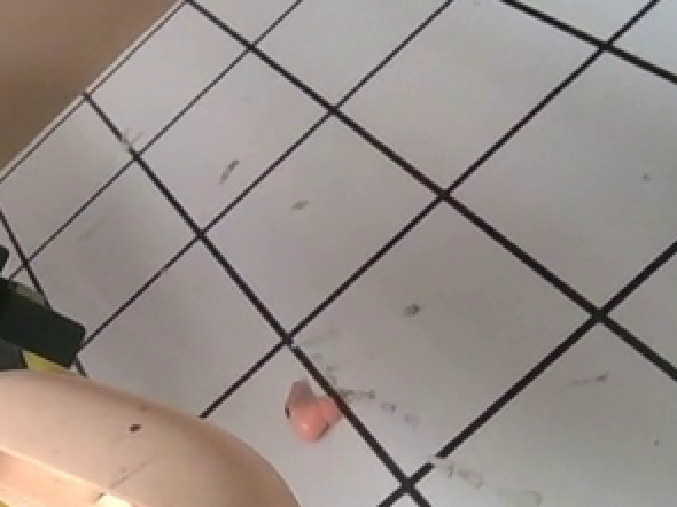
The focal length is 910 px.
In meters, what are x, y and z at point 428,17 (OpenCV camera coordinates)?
(0.047, -0.129, 0.513)

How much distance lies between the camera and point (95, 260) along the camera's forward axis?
53.5cm

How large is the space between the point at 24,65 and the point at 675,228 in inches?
19.84

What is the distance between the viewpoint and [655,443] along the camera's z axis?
336 mm

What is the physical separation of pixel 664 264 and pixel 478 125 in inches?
4.73

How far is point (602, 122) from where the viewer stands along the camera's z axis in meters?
0.422

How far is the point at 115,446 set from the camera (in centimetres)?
9.3

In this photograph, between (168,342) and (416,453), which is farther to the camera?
(168,342)

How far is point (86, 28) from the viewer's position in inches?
27.45

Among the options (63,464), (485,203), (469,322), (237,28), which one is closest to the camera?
(63,464)

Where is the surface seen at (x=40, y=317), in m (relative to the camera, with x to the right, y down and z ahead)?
(-0.065, 0.014, 0.190)

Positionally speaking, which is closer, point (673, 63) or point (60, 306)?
point (673, 63)

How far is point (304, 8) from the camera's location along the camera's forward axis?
57.1 cm

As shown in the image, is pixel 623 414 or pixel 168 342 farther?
pixel 168 342

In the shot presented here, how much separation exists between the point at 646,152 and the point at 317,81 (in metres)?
0.195

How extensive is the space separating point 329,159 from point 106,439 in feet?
1.318

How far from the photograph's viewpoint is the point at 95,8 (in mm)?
694

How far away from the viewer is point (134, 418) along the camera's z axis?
96 millimetres

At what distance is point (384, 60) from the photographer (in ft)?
1.681

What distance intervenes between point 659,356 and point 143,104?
37.7cm

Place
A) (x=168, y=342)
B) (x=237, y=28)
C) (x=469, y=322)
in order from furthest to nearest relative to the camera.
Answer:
(x=237, y=28), (x=168, y=342), (x=469, y=322)

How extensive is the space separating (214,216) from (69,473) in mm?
419

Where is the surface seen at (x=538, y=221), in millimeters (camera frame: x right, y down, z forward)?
(84, -14, 409)
